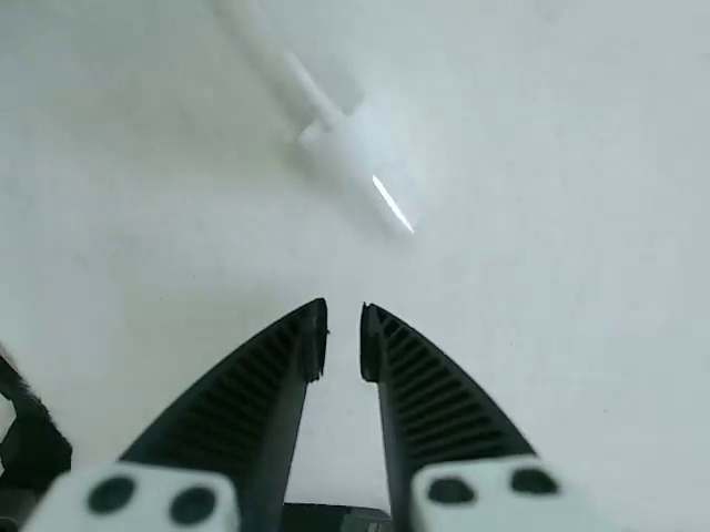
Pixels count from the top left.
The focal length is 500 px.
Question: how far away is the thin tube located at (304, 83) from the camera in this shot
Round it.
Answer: I'd say 6 inches.

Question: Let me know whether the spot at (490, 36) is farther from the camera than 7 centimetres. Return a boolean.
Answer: True

